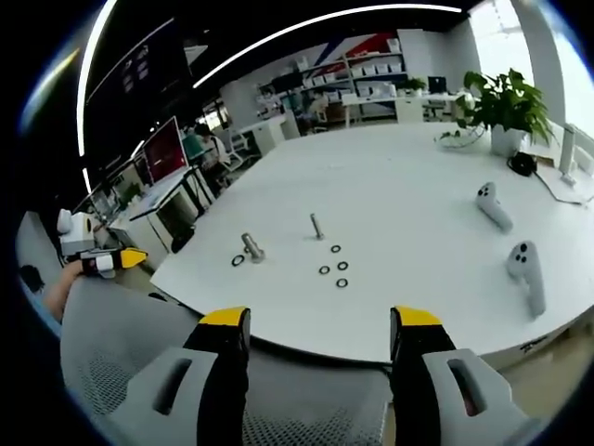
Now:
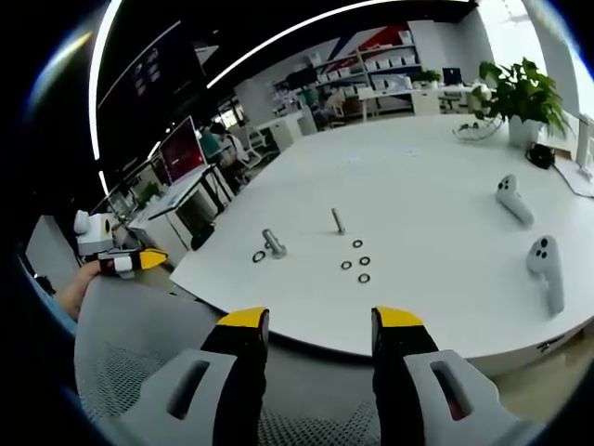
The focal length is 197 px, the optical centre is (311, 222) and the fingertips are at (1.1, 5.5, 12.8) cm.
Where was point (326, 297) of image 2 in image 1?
[304, 302]
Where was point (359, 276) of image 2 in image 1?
[337, 281]
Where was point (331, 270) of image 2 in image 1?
[309, 275]
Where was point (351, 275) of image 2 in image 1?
[329, 280]
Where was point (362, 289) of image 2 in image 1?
[340, 294]
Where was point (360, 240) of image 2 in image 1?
[338, 245]
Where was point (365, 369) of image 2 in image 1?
[345, 372]
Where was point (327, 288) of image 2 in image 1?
[305, 292]
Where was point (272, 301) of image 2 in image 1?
[253, 303]
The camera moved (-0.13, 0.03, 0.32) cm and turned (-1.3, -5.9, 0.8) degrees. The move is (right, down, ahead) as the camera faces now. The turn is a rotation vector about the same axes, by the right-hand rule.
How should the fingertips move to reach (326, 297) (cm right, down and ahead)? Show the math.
Match in image 1: (304, 302)
Lens distortion: small
Corrected for the turn = (304, 302) rotated by (1.3, 5.9, -0.8) degrees = (325, 297)
Shift in x = 325 - 326 = -1 px, too small to triangulate
Estimated depth: about 29.9 cm
Right of the camera: about 2.4 cm
Down from the camera: about 12.0 cm
From the fingertips = (right, down, depth) - fingertips = (2.4, 12.0, 29.9) - (1.1, 5.5, 12.8) = (1.3, 6.5, 17.1) cm
Is that point where the fingertips would close? no
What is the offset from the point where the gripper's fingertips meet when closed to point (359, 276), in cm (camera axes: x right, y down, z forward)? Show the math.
Match in image 1: (337, 281)
Lens distortion: small
Corrected for the turn = (337, 281) rotated by (1.3, 5.9, -0.8) degrees = (359, 277)
Shift in y = 277 - 276 = 1 px, too small to triangulate
Estimated depth: about 30.6 cm
Right of the camera: about 7.9 cm
Down from the camera: about 8.8 cm
From the fingertips = (right, down, depth) - fingertips = (7.9, 8.8, 30.6) - (1.1, 5.5, 12.8) = (6.8, 3.3, 17.8) cm
Is that point where the fingertips would close? no
